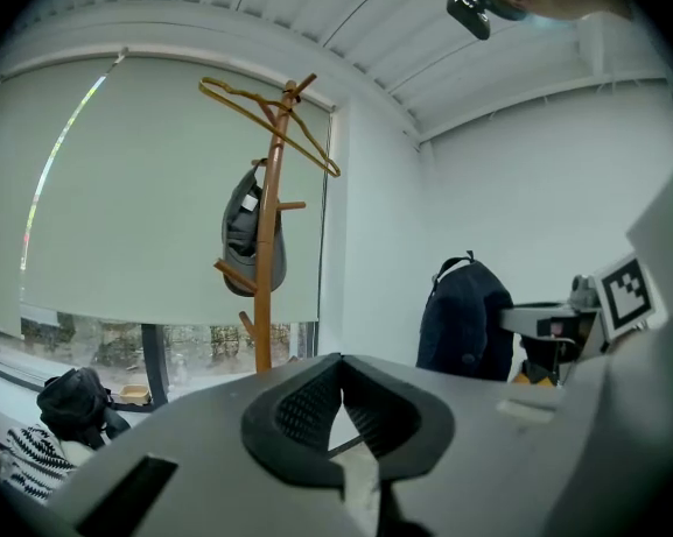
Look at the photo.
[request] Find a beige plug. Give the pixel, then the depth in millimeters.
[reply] beige plug not found
